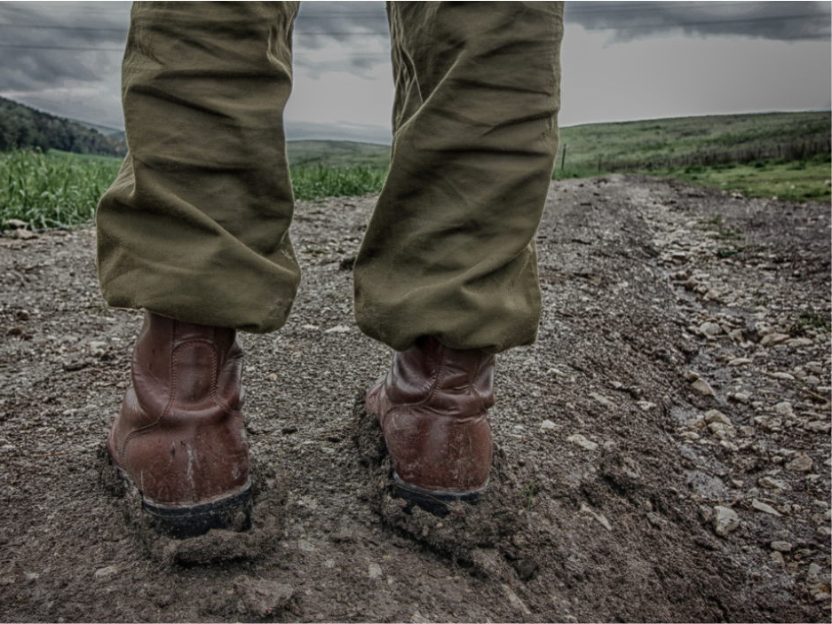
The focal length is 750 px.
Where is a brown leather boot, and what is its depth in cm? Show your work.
Position in the image: (186, 427)
Edges: (178, 322), (193, 534)
Apparent size = sqrt((193 - 178)^2 + (534 - 322)^2) = 213 px
Physical size: about 15.9 cm
Depth = focal length * physical size / apparent size = 750 * 15.9 / 213 = 56.0 cm
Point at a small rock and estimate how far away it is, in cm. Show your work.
Position in the image: (262, 595)
Edges: (234, 590), (291, 601)
Apparent size = sqrt((291 - 234)^2 + (601 - 590)^2) = 58 px
Physical size: about 3.8 cm
Depth = focal length * physical size / apparent size = 750 * 3.8 / 58 = 49.1 cm
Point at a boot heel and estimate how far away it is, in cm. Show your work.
Position in the image: (203, 515)
Edges: (153, 523), (252, 509)
Apparent size = sqrt((252 - 153)^2 + (523 - 509)^2) = 100 px
Physical size: about 7.5 cm
Depth = focal length * physical size / apparent size = 750 * 7.5 / 100 = 56.2 cm
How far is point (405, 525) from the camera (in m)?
0.58
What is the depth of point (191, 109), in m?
0.52
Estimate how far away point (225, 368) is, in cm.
57.1
